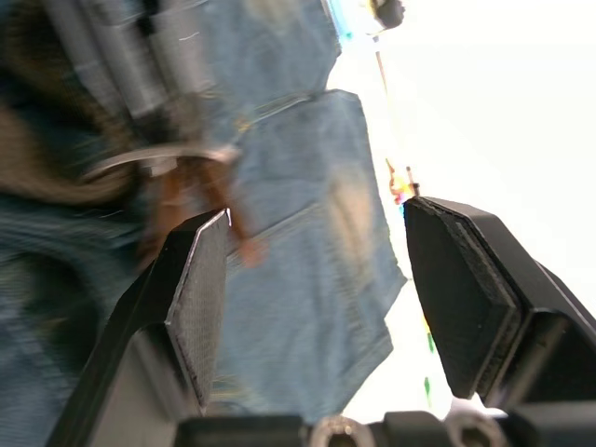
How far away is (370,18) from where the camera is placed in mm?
553

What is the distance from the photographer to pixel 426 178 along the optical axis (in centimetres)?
73.8

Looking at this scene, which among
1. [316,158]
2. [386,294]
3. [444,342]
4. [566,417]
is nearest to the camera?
[566,417]

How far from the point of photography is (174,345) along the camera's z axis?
6.2 cm

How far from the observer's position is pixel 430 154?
722 millimetres

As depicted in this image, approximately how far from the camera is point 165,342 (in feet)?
0.202

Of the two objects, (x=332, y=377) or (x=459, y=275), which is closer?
(x=459, y=275)

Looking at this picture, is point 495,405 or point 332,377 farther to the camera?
point 332,377

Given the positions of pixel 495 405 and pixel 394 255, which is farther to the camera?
pixel 394 255

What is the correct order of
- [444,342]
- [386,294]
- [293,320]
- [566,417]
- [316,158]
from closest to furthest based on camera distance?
[566,417] → [444,342] → [293,320] → [316,158] → [386,294]

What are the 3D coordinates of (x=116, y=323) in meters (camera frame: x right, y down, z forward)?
(-0.030, 0.018, 0.061)

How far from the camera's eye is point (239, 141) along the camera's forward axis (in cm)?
24.9

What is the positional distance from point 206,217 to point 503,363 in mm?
68

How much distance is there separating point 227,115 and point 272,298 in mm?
125

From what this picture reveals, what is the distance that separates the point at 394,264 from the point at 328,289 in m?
0.219

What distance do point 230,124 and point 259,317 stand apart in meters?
0.127

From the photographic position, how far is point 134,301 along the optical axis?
6.4cm

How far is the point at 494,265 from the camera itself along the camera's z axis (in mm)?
66

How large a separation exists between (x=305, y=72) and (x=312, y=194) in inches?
4.98

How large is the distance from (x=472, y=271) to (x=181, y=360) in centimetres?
5.5

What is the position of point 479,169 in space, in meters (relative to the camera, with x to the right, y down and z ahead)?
(0.351, -0.089, 0.695)

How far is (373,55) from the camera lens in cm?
66.7

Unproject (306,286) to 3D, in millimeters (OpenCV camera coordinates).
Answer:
(9, 54, 286)
